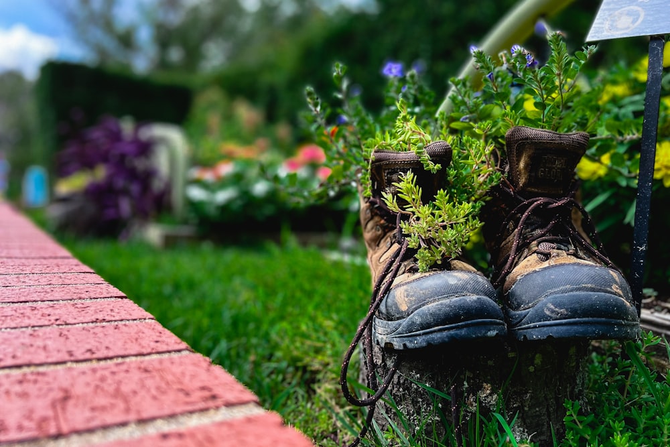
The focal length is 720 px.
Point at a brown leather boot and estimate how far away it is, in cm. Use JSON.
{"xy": [551, 247], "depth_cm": 69.7}
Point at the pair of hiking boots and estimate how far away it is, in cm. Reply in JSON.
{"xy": [517, 247], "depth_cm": 70.9}
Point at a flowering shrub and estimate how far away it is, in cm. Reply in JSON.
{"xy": [255, 186], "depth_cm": 236.3}
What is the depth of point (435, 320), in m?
0.627
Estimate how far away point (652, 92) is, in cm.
71.6
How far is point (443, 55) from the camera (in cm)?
292.7
